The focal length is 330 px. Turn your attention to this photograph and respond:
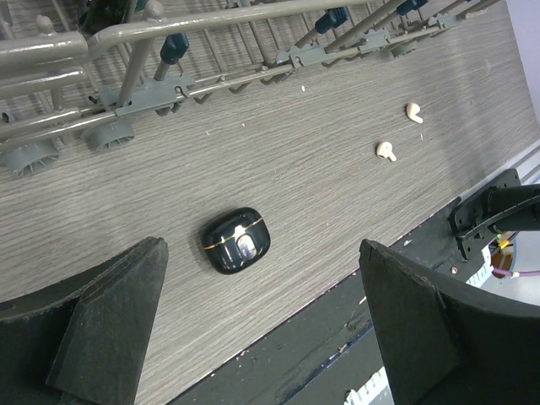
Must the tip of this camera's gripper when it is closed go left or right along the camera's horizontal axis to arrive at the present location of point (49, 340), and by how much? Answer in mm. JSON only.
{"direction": "left", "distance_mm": 44}

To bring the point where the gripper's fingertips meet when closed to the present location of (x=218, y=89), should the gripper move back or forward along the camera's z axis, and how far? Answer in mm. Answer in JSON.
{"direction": "forward", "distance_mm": 38}

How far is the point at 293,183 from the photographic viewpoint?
307mm

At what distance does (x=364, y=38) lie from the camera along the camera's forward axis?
9.85 inches

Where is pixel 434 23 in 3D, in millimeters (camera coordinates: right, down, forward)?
(152, -168, 304)

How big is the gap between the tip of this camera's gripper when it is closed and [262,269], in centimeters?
14.0

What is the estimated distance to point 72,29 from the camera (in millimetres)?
222

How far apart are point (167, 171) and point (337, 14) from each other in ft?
0.51

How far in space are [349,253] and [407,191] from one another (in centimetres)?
11.9

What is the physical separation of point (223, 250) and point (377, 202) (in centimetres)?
19.8

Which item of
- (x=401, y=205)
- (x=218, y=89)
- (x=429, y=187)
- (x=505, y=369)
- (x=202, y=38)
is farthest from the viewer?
(x=429, y=187)

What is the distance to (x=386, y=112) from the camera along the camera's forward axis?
15.11 inches

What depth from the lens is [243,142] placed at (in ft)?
0.93

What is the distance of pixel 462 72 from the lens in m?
0.48

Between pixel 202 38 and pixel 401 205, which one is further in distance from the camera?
pixel 401 205

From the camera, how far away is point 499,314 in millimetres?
63

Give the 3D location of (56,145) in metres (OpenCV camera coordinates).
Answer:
(-0.138, -0.038, 0.212)

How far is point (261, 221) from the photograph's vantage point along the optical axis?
26.3 centimetres

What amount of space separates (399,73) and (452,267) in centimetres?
25.2

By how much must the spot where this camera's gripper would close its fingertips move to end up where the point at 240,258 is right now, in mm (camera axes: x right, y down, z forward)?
(-20, 22, 98)

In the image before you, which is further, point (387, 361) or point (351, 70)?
point (351, 70)

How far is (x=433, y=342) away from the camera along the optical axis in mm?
84

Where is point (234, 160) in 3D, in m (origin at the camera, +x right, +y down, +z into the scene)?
(-0.030, -0.037, 0.279)

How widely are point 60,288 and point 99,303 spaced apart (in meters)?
0.01

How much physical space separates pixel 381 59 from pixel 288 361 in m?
0.34

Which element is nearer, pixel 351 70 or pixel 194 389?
pixel 194 389

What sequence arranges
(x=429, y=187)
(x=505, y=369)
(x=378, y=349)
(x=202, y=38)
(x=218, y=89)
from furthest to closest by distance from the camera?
1. (x=429, y=187)
2. (x=378, y=349)
3. (x=202, y=38)
4. (x=218, y=89)
5. (x=505, y=369)
